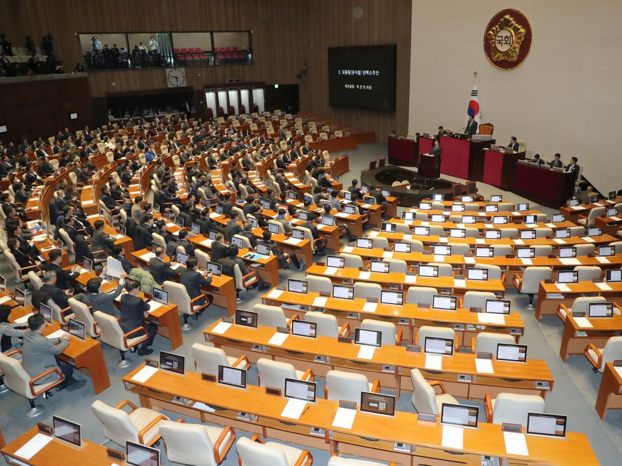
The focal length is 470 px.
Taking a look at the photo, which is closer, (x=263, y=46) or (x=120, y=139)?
(x=120, y=139)

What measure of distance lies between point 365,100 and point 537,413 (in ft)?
79.2

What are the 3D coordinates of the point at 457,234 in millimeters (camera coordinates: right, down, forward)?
(3586, 34, 11380)

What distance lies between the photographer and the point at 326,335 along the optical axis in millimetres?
7293

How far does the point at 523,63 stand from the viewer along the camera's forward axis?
18.2m

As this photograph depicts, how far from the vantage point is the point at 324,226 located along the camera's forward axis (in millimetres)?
12416

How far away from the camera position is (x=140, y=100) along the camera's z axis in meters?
30.8

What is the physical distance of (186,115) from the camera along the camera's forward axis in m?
30.6

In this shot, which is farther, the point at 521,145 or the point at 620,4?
the point at 521,145

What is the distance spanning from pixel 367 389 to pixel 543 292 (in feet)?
15.5

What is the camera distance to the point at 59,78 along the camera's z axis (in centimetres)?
2394

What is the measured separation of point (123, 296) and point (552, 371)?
23.0ft

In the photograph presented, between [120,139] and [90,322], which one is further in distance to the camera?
[120,139]

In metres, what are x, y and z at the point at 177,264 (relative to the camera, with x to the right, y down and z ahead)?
(-2.76, 0.65, 9.85)

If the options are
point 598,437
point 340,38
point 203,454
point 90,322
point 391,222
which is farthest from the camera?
point 340,38

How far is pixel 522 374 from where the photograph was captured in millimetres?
5940

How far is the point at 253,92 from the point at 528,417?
30.9m

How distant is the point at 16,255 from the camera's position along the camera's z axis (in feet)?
33.3

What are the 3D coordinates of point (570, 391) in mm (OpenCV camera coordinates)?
(3935, 2394, 7008)

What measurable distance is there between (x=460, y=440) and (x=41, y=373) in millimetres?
5583

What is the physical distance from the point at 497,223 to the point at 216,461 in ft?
31.6

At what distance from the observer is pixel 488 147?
1834cm

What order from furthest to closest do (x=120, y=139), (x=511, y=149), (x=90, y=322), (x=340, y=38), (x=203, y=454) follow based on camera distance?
(x=340, y=38), (x=120, y=139), (x=511, y=149), (x=90, y=322), (x=203, y=454)
